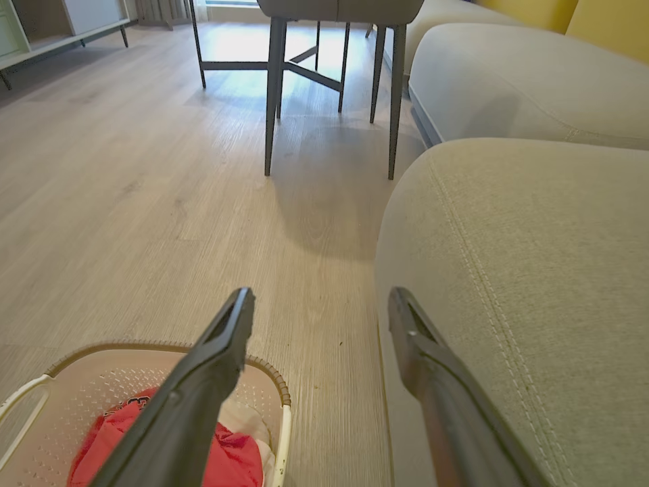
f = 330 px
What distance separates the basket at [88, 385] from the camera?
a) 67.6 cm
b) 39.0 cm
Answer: b
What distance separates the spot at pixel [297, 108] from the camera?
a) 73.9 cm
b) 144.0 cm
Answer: b
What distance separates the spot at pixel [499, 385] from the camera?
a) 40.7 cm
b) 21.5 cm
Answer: b
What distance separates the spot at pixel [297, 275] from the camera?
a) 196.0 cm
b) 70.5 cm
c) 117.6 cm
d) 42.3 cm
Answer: b
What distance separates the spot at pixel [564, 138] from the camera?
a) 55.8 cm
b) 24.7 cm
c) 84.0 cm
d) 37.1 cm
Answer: a
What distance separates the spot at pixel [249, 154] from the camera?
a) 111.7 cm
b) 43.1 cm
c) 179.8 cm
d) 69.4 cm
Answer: a
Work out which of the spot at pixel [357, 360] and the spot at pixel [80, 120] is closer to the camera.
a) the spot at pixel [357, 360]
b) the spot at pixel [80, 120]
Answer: a
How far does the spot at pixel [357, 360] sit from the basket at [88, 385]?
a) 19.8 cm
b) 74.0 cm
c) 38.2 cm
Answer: c
